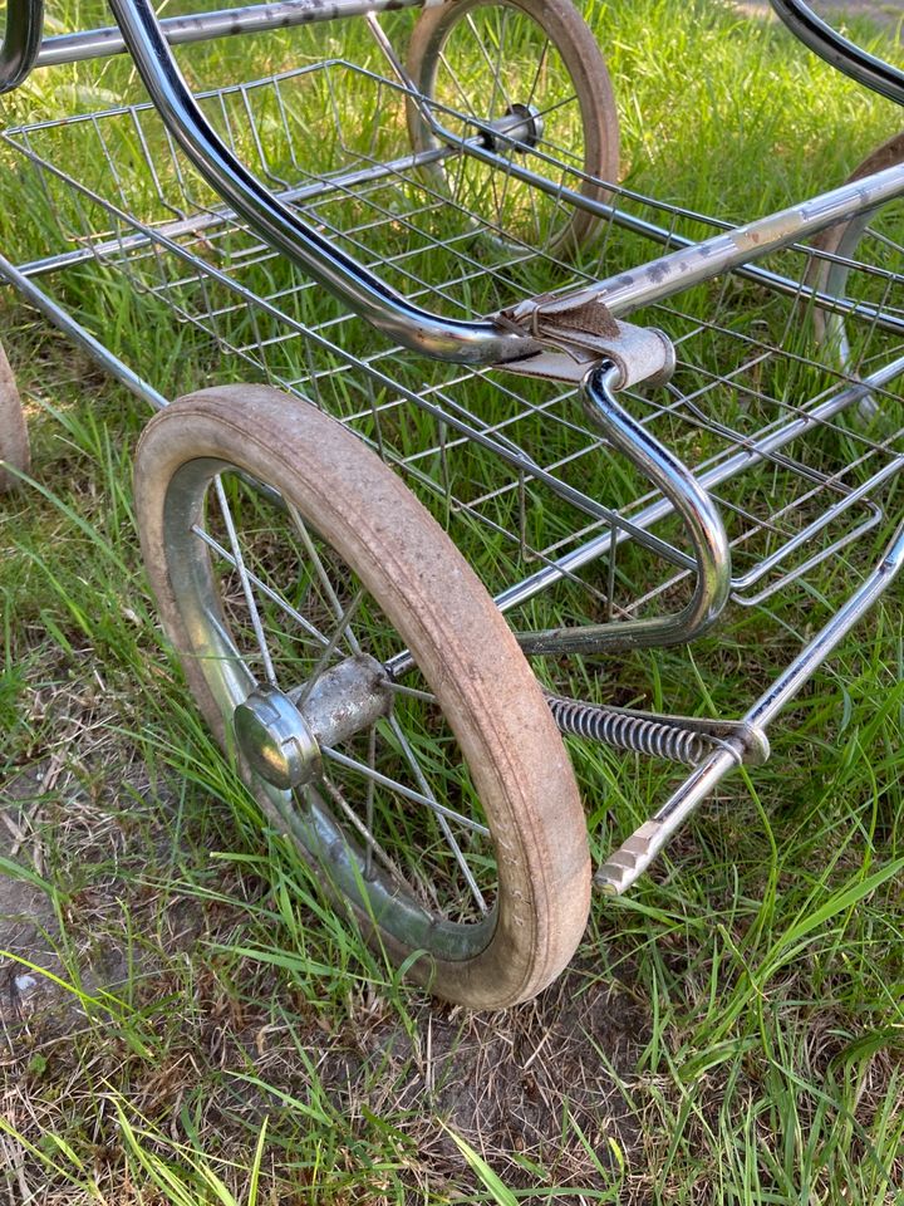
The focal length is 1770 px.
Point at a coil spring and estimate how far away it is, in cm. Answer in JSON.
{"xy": [628, 731], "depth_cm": 74.7}
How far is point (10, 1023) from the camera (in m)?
0.813
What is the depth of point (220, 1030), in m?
0.809
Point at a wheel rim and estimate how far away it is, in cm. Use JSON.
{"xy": [300, 658], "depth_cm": 93.9}
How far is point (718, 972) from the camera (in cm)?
83.8
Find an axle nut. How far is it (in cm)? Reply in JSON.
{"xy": [275, 739], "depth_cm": 78.3}
